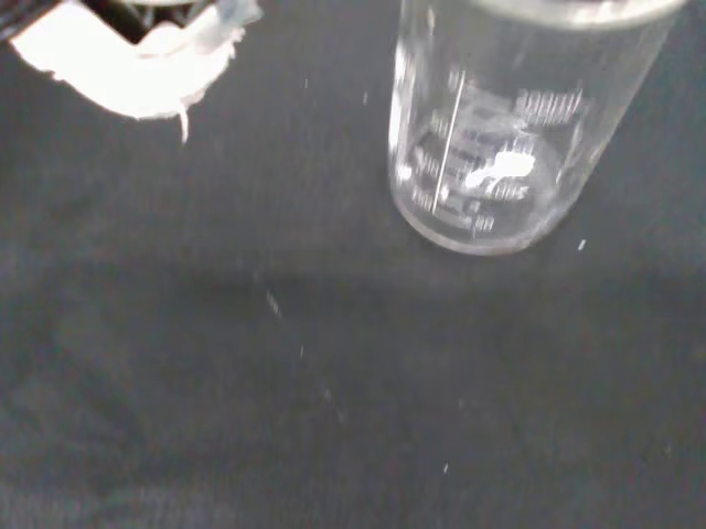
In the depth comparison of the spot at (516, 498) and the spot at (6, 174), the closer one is the spot at (516, 498).
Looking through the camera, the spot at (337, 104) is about 0.244 metres away.
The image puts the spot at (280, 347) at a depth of 0.202 metres.
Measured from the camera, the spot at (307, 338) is 0.203 metres away.
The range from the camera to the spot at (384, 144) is 0.236 metres.
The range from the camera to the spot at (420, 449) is 0.189 metres.
